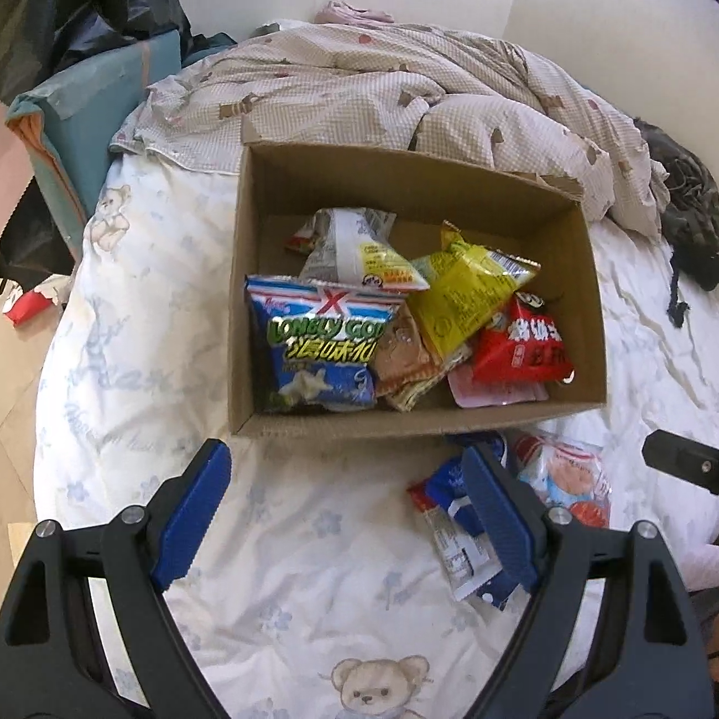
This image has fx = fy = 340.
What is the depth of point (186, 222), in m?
0.366
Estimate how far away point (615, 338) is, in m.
0.342
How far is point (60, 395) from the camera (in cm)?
24.0
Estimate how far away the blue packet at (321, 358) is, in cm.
23.5
